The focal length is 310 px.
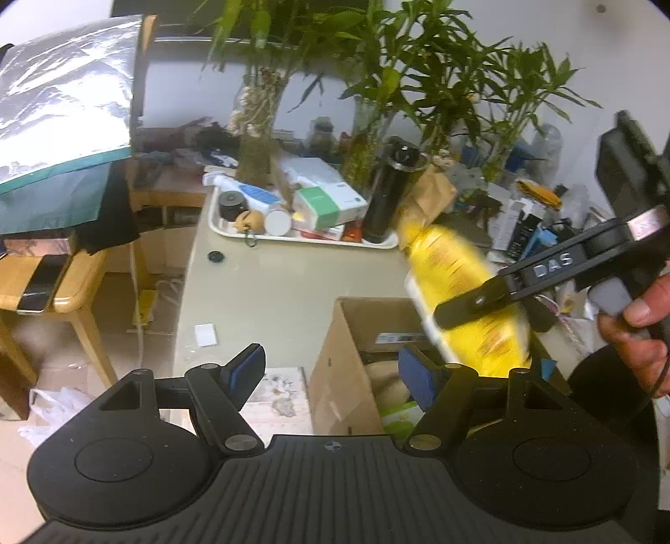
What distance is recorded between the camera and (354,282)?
57.9cm

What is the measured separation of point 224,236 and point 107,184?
0.259 m

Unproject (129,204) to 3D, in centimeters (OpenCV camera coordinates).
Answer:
(-47.4, -17.1, 59.3)

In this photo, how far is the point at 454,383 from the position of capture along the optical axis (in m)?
0.088

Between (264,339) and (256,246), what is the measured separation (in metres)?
0.216

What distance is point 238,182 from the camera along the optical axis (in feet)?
2.167

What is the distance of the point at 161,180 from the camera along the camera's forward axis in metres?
0.822

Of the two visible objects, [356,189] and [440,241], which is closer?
[440,241]

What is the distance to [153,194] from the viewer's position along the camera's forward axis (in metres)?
0.790

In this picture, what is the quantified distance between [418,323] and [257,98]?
401 millimetres

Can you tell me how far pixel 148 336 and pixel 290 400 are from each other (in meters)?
0.676

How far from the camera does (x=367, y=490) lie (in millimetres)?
46

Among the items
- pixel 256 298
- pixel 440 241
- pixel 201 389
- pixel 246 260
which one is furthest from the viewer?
pixel 246 260

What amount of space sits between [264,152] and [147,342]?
0.643 meters

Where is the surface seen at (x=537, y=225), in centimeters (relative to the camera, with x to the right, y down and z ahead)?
(57.6, -14.7, 72.3)

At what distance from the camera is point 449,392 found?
81 mm

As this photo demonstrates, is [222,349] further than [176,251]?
No

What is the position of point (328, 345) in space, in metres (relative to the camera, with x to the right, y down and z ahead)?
(-0.005, 0.068, 0.305)

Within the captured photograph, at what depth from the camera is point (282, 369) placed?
1.312ft

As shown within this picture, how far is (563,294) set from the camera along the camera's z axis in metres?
0.669

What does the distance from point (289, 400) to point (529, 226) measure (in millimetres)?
771

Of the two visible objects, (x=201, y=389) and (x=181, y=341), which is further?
(x=181, y=341)

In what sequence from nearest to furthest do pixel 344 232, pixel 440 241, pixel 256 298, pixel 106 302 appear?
pixel 440 241 < pixel 256 298 < pixel 344 232 < pixel 106 302
